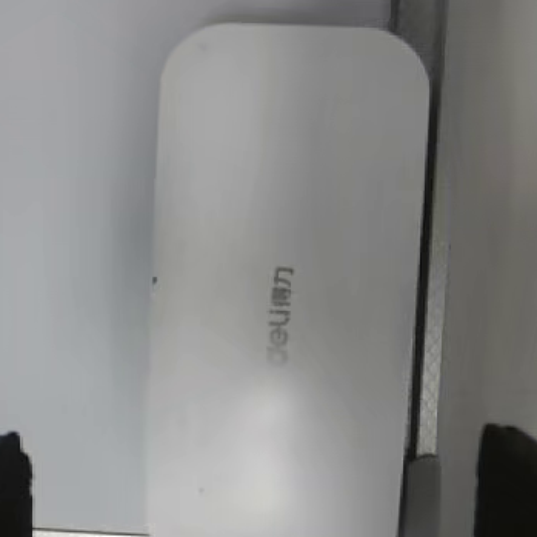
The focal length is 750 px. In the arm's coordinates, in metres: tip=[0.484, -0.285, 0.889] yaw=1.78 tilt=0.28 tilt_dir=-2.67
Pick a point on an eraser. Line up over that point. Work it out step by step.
Eraser: pixel (285, 290)
Where the gripper would land: (262, 399)
Gap right in the image ≈ 0.005 m
Gap up in the image ≈ 0.025 m
Image right, in the arm's axes = (cos(yaw), sin(yaw)) = (cos(1.78), sin(1.78)) = (-0.208, 0.978)
Image up, in the arm's axes = (-sin(yaw), cos(yaw)) = (-0.978, -0.208)
Move = gap right × image right + gap up × image up = 0.005 × (-0.208, 0.978) + 0.025 × (-0.978, -0.208) = (-0.025, 0.000) m
Goal = tip + move = (0.484, -0.285) + (-0.025, 0.000) = (0.459, -0.285) m
Length of the move = √((-0.025)² + 0.000²) = 0.025 m
Lined up to begin with (within 0.02 m)? 0.025 ≥ 0.02, so no
